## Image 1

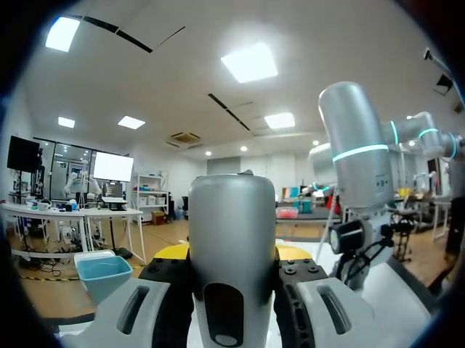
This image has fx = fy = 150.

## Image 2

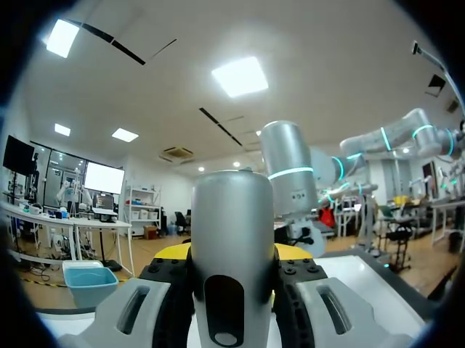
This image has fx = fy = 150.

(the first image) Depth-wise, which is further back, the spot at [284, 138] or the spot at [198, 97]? The spot at [284, 138]
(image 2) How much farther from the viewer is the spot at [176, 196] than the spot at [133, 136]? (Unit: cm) ~244 centimetres
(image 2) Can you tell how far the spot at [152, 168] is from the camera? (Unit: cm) ~468 centimetres
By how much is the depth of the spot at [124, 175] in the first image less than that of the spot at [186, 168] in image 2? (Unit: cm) 362 centimetres
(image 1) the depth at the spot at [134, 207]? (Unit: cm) ~377 centimetres
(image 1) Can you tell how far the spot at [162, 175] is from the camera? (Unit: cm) ~483 centimetres
